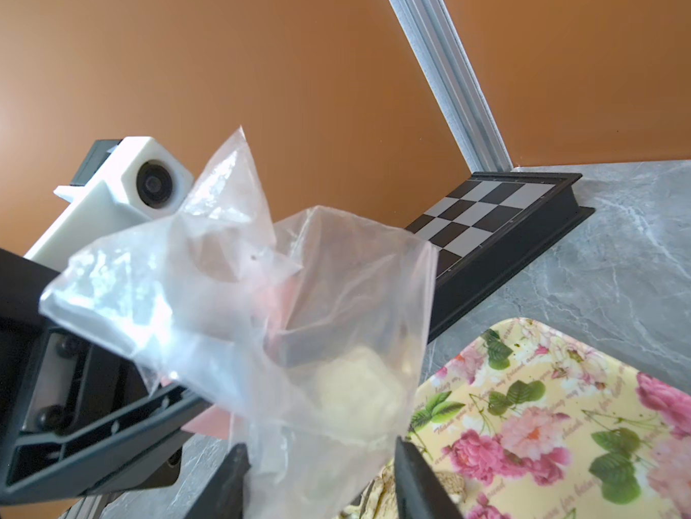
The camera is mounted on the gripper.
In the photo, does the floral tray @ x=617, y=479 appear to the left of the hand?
no
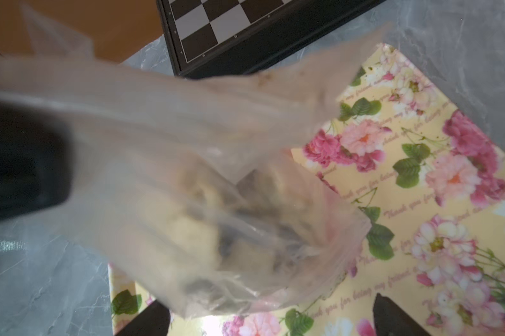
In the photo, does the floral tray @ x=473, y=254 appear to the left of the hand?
no
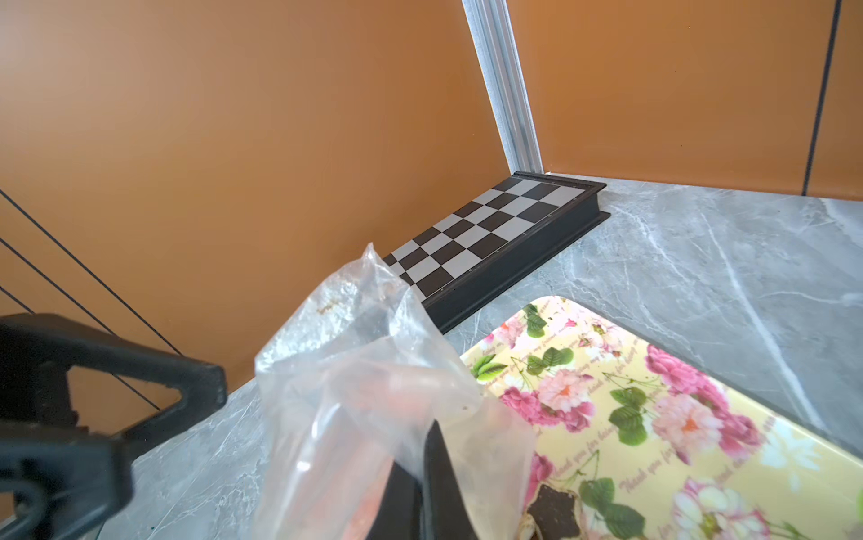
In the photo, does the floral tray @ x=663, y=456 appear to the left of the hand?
no
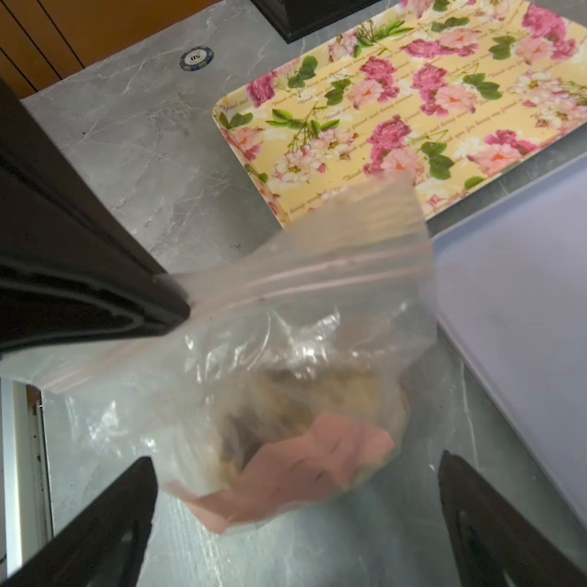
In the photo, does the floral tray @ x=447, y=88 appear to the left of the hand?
no
